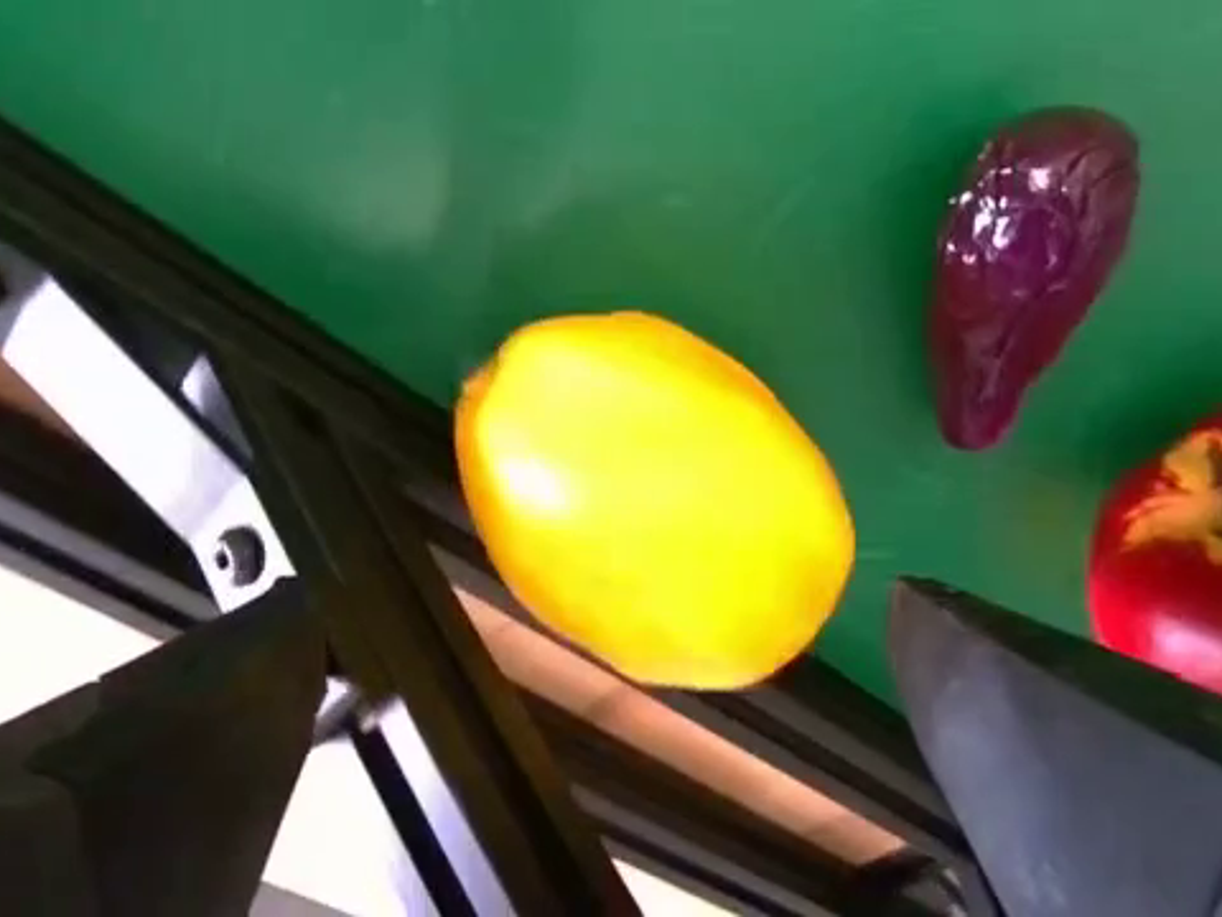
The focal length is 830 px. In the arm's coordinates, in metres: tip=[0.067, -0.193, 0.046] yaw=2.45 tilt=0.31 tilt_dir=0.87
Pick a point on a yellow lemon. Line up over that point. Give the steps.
Yellow lemon: at (655, 495)
Where the gripper would land: (607, 549)
Error right in the picture ≈ 0.007 m
Error up in the picture ≈ 0.007 m
Picture right, in the arm's axes = (cos(yaw), sin(yaw)) = (cos(2.45), sin(2.45)) = (-0.770, 0.638)
Picture up, in the arm's axes = (-sin(yaw), cos(yaw)) = (-0.638, -0.770)
Move = error right × picture right + error up × picture up = 0.007 × (-0.770, 0.638) + 0.007 × (-0.638, -0.770) = (-0.010, -0.001) m
Target = tip + move = (0.067, -0.193) + (-0.010, -0.001) = (0.057, -0.194) m
Length of the move = √((-0.010)² + (-0.001)²) = 0.010 m
Lined up before moving (within 0.02 m)? 0.010 < 0.02, so yes
